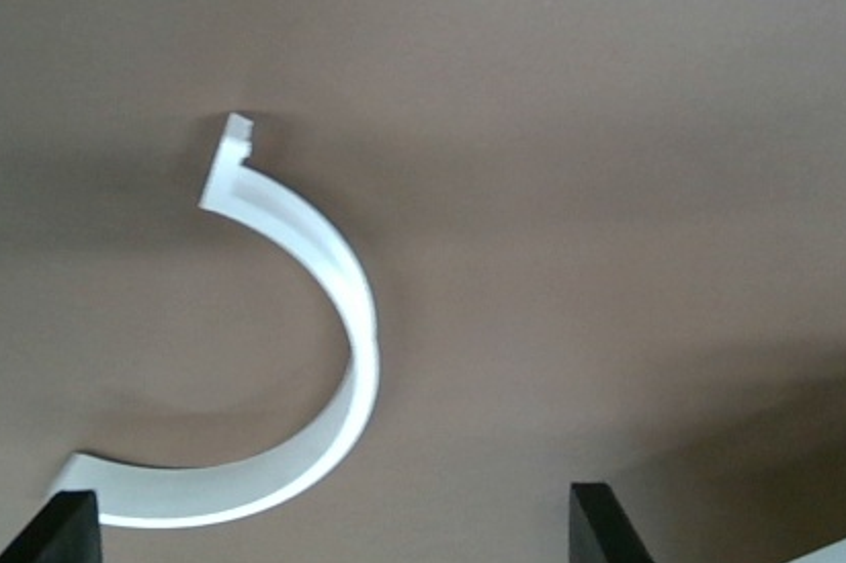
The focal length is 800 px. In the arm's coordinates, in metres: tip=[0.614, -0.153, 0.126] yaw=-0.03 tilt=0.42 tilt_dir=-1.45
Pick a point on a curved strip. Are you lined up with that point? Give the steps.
Curved strip: pixel (363, 351)
Where the gripper would land: (333, 204)
Gap right in the image ≈ 0.007 m
Gap up in the image ≈ -0.050 m
Image right, in the arm's axes = (cos(yaw), sin(yaw)) = (cos(-0.03), sin(-0.03)) = (1.000, -0.030)
Image up, in the arm's axes = (-sin(yaw), cos(yaw)) = (0.030, 1.000)
Move = gap right · image right + gap up · image up = 0.007 · (1.000, -0.030) + (-0.050) · (0.030, 1.000) = (0.005, -0.050) m
Goal = tip + move = (0.614, -0.153) + (0.005, -0.050) = (0.619, -0.203) m
Distance to move = √(0.005² + (-0.050)²) = 0.050 m
Lined up (within 0.02 m)? 0.050 ≥ 0.02, so no
